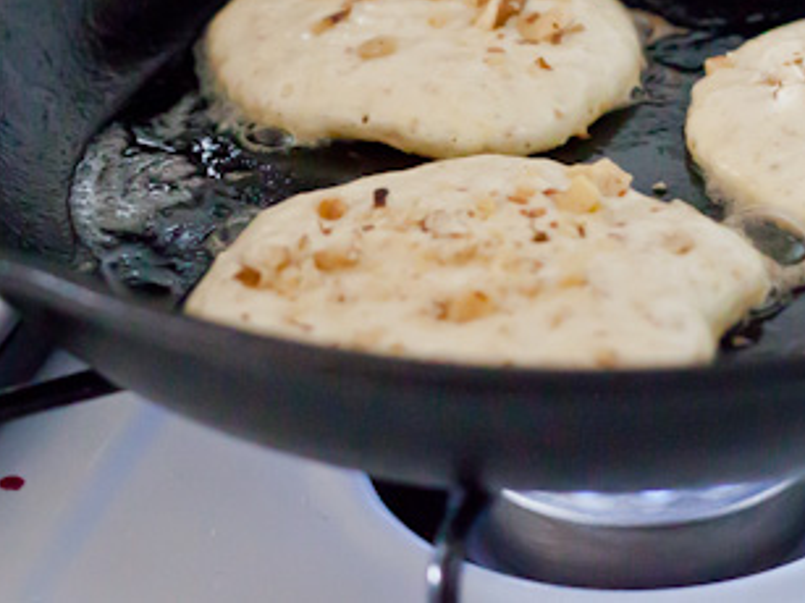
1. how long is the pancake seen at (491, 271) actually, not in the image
10.3 centimetres end to end.
